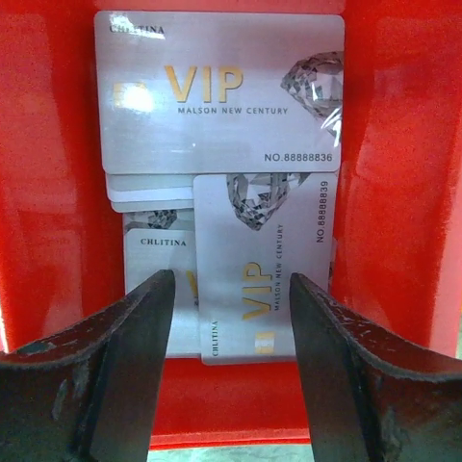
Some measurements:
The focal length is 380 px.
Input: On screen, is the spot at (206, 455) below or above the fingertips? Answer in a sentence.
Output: In the image, the spot at (206, 455) is below the fingertips.
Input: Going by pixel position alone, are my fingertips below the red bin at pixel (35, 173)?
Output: Yes.
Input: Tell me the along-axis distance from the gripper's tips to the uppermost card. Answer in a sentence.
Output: The axial distance from the jaws to the uppermost card is 0.007 m.
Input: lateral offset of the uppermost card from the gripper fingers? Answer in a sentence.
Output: Measured left/right from the fingertips, the uppermost card sits 0.009 m right.
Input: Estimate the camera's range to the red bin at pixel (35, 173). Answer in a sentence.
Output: The red bin lies at roughly 0.101 m from the camera.
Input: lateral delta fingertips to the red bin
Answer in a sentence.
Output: Centering the tool tip on the red bin calls for a sideways translation of 0.055 m left.
